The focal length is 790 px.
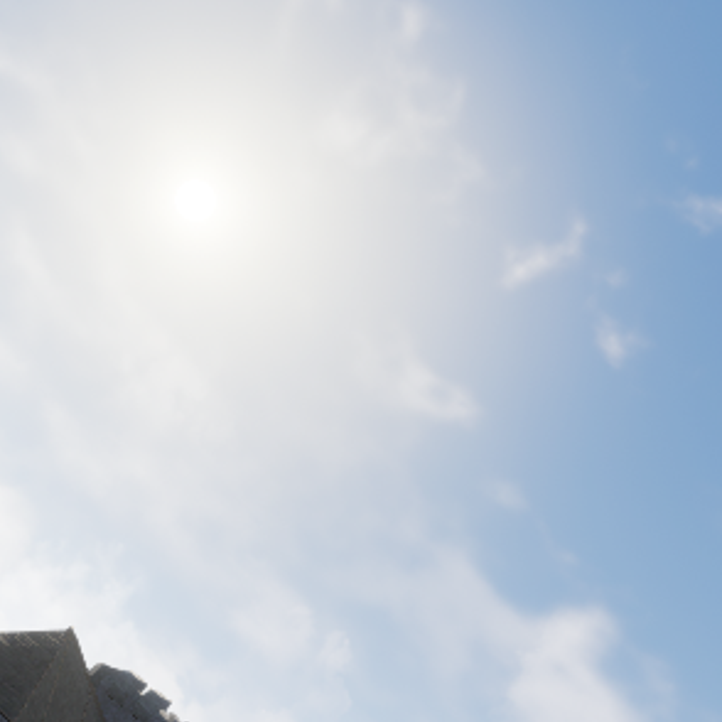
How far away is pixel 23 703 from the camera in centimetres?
3419

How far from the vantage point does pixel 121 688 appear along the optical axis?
49.0m

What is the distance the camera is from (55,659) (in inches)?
1492

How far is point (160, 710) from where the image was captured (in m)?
48.6

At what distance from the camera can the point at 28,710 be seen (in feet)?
114

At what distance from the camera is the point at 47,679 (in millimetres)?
36970
